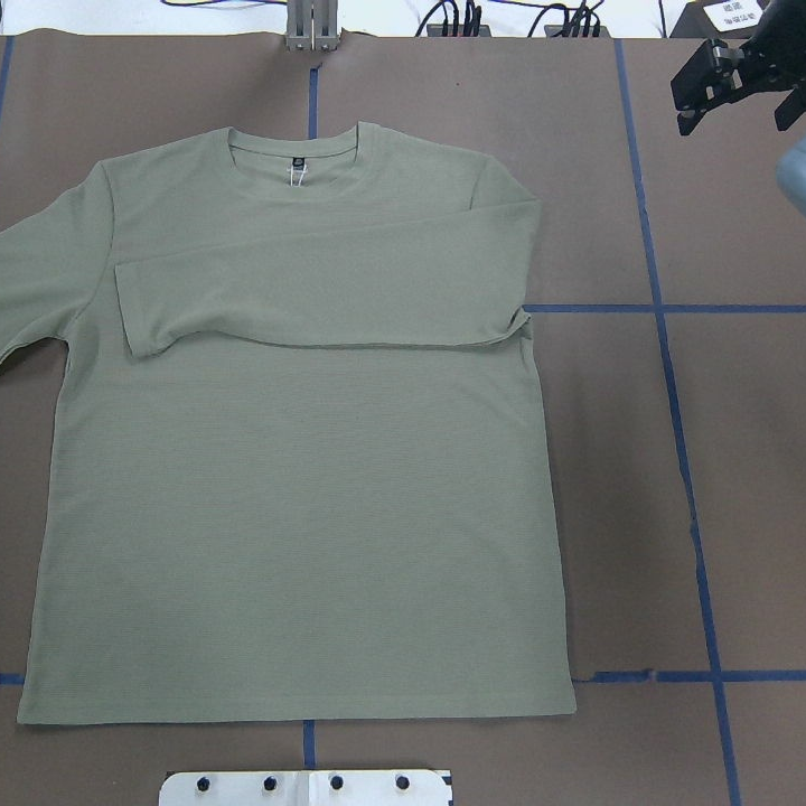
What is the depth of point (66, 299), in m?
0.888
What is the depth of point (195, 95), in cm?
100.4
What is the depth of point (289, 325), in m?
0.881
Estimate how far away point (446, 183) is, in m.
0.960
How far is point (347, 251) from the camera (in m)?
0.920
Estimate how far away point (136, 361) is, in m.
0.867
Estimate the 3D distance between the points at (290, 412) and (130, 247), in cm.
28.0
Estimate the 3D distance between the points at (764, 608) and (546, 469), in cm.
25.2
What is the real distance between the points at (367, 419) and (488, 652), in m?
0.267
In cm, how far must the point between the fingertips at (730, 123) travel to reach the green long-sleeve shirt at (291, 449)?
52.5
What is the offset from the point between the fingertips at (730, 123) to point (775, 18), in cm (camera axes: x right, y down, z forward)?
-3.5, -3.1, -13.4
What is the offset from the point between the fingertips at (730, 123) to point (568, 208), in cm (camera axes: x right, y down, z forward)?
-8.2, 2.3, 22.4
